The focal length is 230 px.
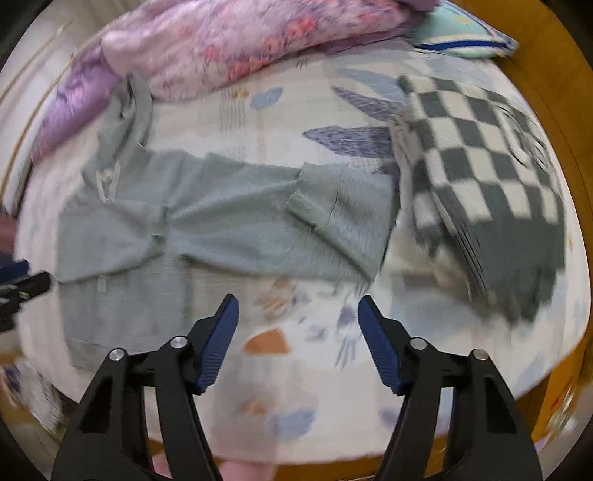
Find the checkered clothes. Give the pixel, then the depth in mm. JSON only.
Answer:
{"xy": [481, 178], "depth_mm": 201}

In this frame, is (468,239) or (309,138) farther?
(309,138)

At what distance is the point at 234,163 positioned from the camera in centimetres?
35.8

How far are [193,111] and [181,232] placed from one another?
27.3cm

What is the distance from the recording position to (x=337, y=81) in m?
0.376

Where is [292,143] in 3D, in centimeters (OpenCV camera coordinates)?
(-0.7, -16.5, 35.5)

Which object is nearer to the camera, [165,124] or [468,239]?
[468,239]

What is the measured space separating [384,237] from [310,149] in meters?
0.182

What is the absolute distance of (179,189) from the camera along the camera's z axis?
0.359m

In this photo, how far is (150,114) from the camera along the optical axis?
0.406m

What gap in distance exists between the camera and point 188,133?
0.386 m

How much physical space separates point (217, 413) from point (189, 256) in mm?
264

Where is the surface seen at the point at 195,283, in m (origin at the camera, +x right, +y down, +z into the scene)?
(-0.156, 0.062, 0.324)

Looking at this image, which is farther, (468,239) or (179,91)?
(179,91)

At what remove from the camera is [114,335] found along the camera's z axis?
0.326 meters

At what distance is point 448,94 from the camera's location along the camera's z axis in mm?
228

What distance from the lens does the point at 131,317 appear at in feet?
1.084

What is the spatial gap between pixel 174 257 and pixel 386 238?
1.065 feet
